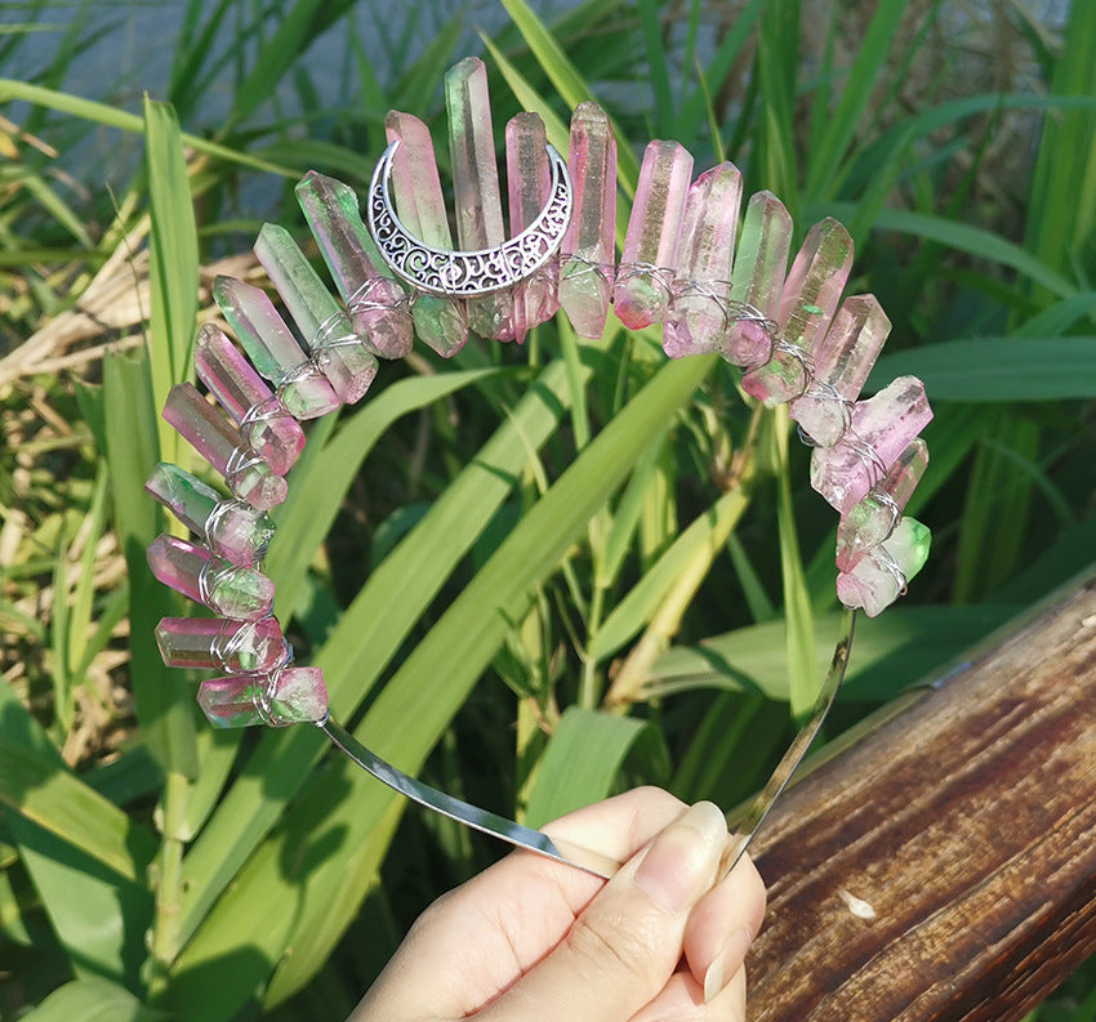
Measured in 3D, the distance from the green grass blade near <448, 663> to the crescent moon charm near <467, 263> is 11.4 cm.
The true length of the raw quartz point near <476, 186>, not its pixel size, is 6.0 cm.
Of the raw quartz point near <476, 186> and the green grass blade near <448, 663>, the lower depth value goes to the raw quartz point.
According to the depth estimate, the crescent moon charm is 41.2 cm from the camera.
